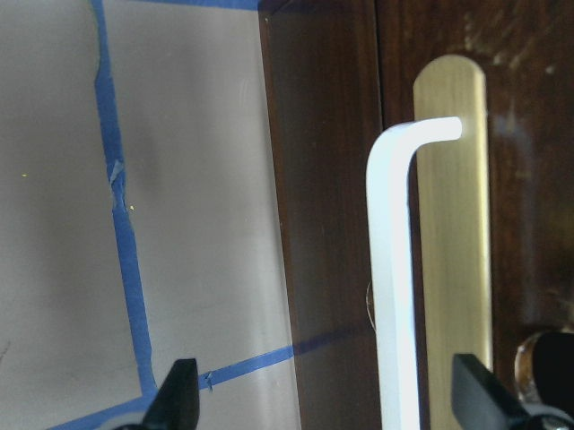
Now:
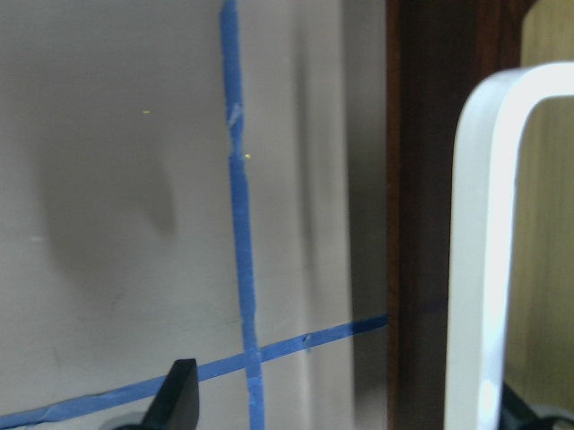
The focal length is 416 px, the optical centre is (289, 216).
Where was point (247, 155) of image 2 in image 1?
[131, 207]
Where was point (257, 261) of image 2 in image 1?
[150, 306]
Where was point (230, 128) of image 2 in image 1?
[111, 183]
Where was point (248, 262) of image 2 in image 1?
[140, 308]
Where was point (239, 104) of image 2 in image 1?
[119, 160]
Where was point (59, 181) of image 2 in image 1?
out of view
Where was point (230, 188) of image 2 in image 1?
[116, 239]
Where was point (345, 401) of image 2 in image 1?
out of view
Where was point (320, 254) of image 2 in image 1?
[216, 295]
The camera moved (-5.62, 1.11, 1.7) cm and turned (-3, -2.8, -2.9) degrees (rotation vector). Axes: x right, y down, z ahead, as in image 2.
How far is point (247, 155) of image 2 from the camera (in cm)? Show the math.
Match in image 1: (131, 207)
Lens distortion: small
With the camera's turn undone = (131, 207) rotated by (3, 2.8, 2.9) degrees = (155, 178)
Parallax in x = 155 - 247 = -92 px
Pixels from centre = 155 - 289 = -134 px
Depth = (focal length * move right - pixels from centre * move ahead) / parallax = (416 * (-5.62) - (-134) * 1.7) / (-92) = (-2337.92 - (-227.8)) / (-92) = -2110.12 / (-92) = 22.9 cm
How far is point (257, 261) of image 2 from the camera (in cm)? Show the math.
Match in image 1: (150, 306)
Lens distortion: small
With the camera's turn undone = (150, 306) rotated by (3, 2.8, 2.9) degrees = (170, 276)
Parallax in x = 170 - 257 = -87 px
Pixels from centre = 170 - 289 = -119 px
Depth = (focal length * move right - pixels from centre * move ahead) / parallax = (416 * (-5.62) - (-119) * 1.7) / (-87) = (-2337.92 - (-202.3)) / (-87) = -2135.62 / (-87) = 24.5 cm
